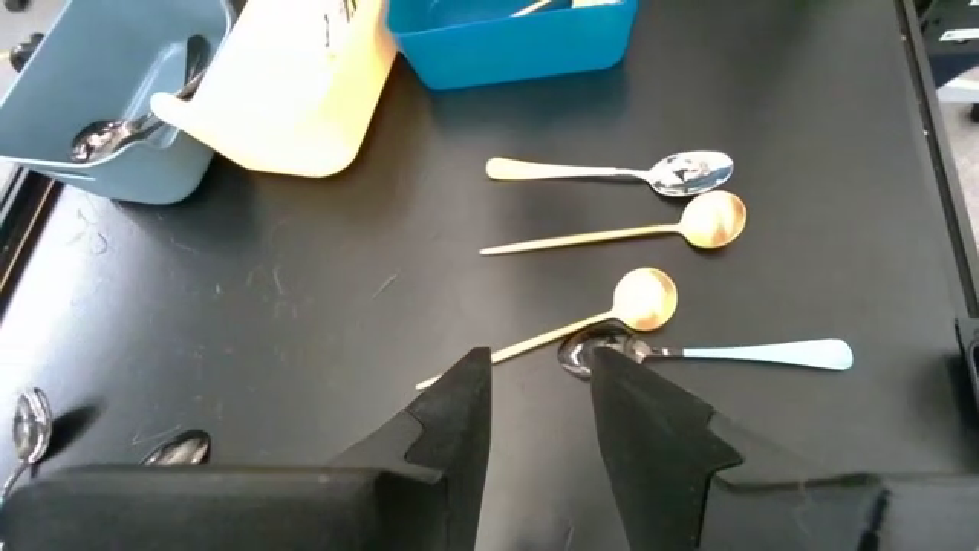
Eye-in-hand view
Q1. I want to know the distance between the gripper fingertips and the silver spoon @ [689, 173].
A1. 0.268 m

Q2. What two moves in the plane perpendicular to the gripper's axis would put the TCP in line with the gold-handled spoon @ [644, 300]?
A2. right 0.082 m; down 0.060 m

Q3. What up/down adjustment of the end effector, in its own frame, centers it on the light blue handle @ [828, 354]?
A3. down 0.082 m

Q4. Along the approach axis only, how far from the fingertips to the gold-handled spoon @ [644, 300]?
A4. 0.186 m

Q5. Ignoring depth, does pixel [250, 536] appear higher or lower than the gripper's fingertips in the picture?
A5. lower

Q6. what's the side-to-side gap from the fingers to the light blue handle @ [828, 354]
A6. right 0.183 m

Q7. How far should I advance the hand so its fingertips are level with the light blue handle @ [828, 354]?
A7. 0.158 m

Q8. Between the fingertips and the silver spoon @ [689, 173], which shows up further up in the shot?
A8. the silver spoon @ [689, 173]

